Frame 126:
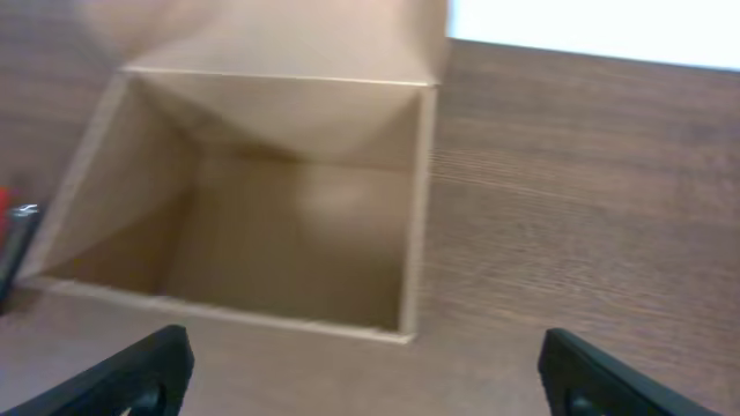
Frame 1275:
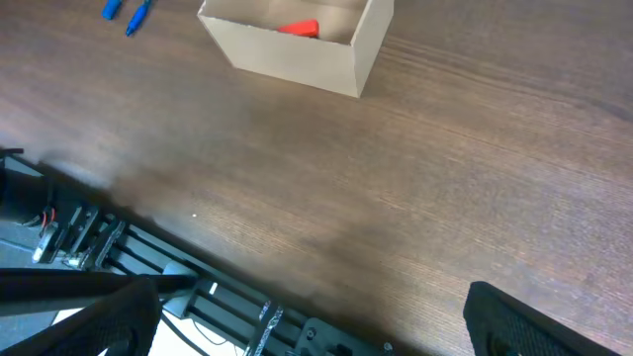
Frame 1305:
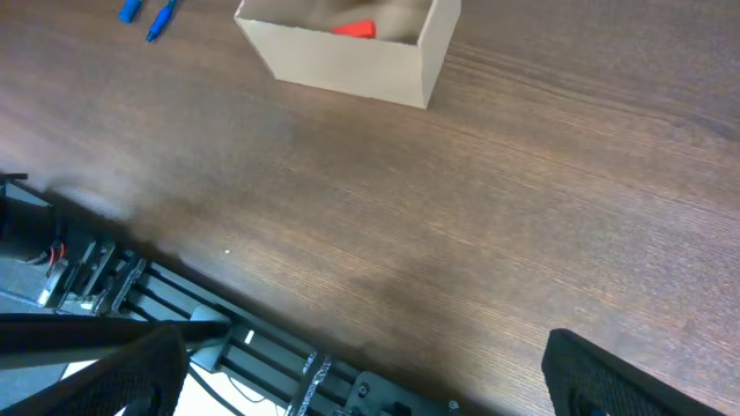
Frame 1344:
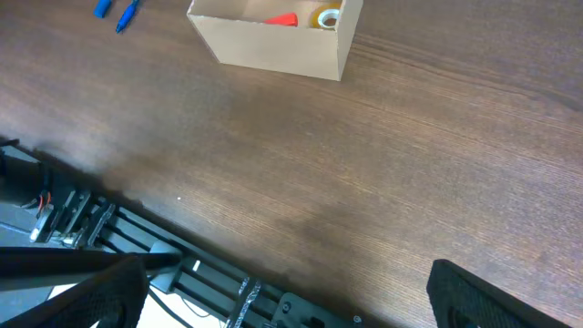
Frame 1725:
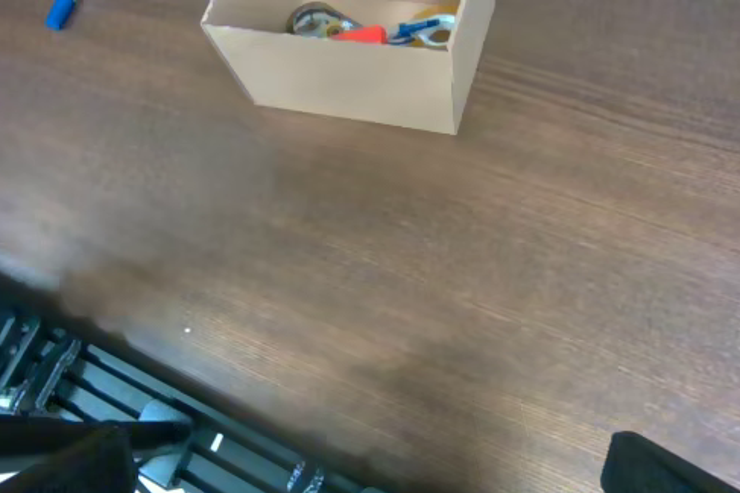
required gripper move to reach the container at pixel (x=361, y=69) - Left 0.8 centimetres / up 5.7 centimetres / forward 30.5 centimetres
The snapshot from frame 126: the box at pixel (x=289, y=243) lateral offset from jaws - Left 6.0 centimetres
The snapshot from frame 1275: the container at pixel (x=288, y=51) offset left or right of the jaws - Left 3.2 centimetres
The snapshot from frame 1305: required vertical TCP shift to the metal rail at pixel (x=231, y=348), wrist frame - Down 20.2 centimetres
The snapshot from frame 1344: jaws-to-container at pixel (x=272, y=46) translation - Left 2.2 centimetres / up 5.1 centimetres / forward 32.4 centimetres
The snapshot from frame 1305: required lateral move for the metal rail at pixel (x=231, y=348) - Left
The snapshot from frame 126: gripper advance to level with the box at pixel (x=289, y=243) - 17.6 centimetres
